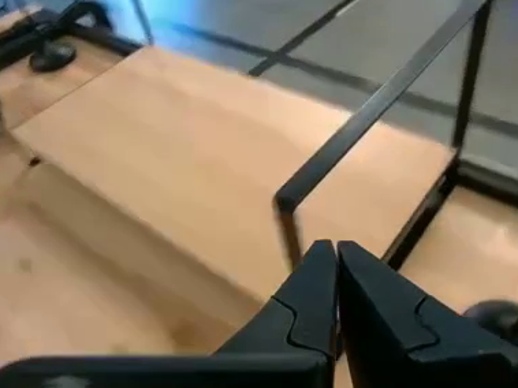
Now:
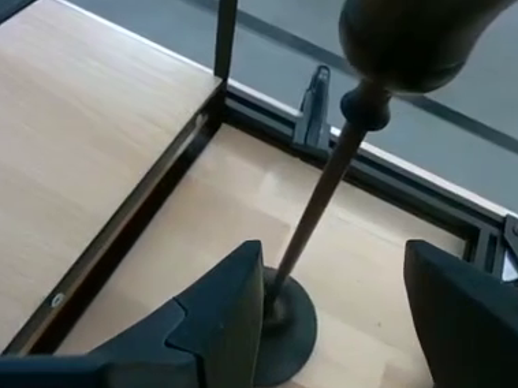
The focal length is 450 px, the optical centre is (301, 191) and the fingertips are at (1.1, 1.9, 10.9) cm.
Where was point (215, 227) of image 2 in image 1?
[461, 269]
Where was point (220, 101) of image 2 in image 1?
[455, 168]
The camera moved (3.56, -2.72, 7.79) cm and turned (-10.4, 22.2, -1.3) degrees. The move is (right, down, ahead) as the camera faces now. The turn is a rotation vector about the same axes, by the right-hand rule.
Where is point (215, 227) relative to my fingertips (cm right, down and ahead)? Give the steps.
Same point in image 1: (461, 269)
Lens distortion: small
With the camera's turn undone = (461, 269) rotated by (10.4, -22.2, 1.3) degrees = (278, 185)
Shift in x = 278 - 215 = 63 px
Pixels from centre = 278 - 301 = -23 px
Depth = (focal length × move right - pixels from centre × move ahead) / shift = (450 × 3.56 - (-23) × 7.79) / 63 = (1602 - (-179.17)) / 63 = 1781.17 / 63 = 28.3 cm
Right of the camera = (x - centre x) × depth / focal length = (215 - 301) × 28.3 / 450 = -5.4 cm
Down from the camera = (y - centre y) × depth / focal length = (227 - 191) × 28.3 / 450 = 2.3 cm
From the fingertips = (right, down, depth) - fingertips = (-5.4, 2.3, 28.3) - (1.1, 1.9, 10.9) = (-6.5, 0.4, 17.4) cm
Between the fingers? no
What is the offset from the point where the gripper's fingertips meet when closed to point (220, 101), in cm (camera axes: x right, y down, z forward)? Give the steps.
Same point in image 1: (455, 168)
Lens distortion: small
With the camera's turn undone = (455, 168) rotated by (10.4, -22.2, 1.3) degrees = (277, 88)
Shift in x = 277 - 220 = 57 px
Pixels from centre = 277 - 301 = -24 px
Depth = (focal length × move right - pixels from centre × move ahead) / shift = (450 × 3.56 - (-24) × 7.79) / 57 = (1602 - (-186.96)) / 57 = 1788.96 / 57 = 31.4 cm
Right of the camera = (x - centre x) × depth / focal length = (220 - 301) × 31.4 / 450 = -5.7 cm
Down from the camera = (y - centre y) × depth / focal length = (101 - 191) × 31.4 / 450 = -6.3 cm
From the fingertips = (right, down, depth) - fingertips = (-5.7, -6.3, 31.4) - (1.1, 1.9, 10.9) = (-6.8, -8.2, 20.5) cm
Between the fingers? no
